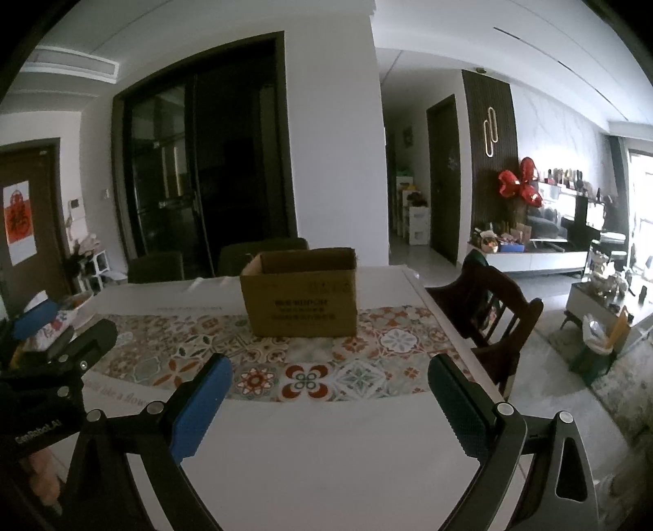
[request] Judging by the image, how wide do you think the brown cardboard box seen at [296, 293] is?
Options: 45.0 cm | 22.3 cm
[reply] 22.3 cm
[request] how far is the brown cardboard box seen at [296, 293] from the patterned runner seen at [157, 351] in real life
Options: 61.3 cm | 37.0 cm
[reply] 37.0 cm
